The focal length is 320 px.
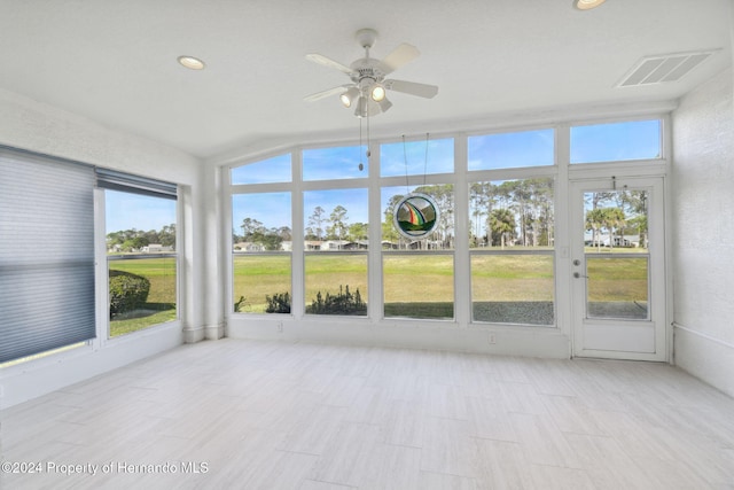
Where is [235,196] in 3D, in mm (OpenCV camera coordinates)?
(-2016, -739, 4898)

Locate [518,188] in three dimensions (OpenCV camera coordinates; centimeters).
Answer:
(190, -70, 398)

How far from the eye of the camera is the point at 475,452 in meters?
2.13

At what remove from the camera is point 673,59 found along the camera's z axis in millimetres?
2598

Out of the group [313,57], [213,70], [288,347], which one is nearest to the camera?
[313,57]

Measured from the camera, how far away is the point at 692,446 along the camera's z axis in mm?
2150

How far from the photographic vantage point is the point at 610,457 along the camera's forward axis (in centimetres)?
206

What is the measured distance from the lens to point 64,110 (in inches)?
124

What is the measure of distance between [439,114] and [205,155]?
3413 millimetres

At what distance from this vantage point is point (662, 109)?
346 cm

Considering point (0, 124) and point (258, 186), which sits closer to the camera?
point (0, 124)

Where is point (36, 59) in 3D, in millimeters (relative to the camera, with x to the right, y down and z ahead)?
(-2420, -1359, 2334)

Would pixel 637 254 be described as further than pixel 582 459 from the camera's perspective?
Yes

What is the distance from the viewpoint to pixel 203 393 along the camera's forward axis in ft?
9.90

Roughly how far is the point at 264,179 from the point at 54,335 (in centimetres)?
293

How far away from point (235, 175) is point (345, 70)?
10.9 feet

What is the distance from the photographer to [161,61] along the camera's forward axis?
2480 millimetres

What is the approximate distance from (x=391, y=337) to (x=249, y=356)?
1837 millimetres

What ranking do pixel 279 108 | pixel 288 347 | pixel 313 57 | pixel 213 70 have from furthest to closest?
pixel 288 347 > pixel 279 108 > pixel 213 70 > pixel 313 57

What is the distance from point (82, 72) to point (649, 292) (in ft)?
19.4

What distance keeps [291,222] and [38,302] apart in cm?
277

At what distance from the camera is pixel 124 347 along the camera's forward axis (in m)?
3.77

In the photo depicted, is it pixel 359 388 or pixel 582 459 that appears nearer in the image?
pixel 582 459
